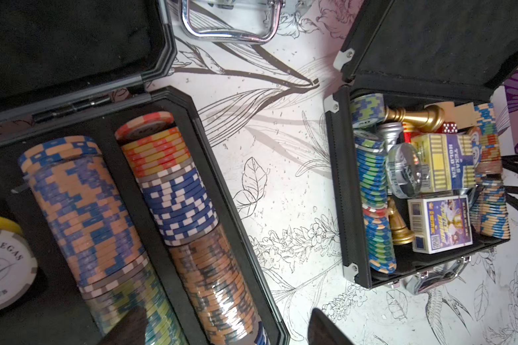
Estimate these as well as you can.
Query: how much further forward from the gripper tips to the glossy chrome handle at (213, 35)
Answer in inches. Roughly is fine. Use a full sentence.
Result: The approach-axis offset between the TCP and the glossy chrome handle at (213, 35) is 8 in.
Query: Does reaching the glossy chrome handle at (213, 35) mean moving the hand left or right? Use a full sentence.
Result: In this image, the glossy chrome handle at (213, 35) sits on the gripper's left.
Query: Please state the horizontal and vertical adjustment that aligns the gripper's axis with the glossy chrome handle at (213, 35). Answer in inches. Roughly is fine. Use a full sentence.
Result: The in-plane displacement from the gripper axis to the glossy chrome handle at (213, 35) amounts to 1 in to the left and 5 in up.
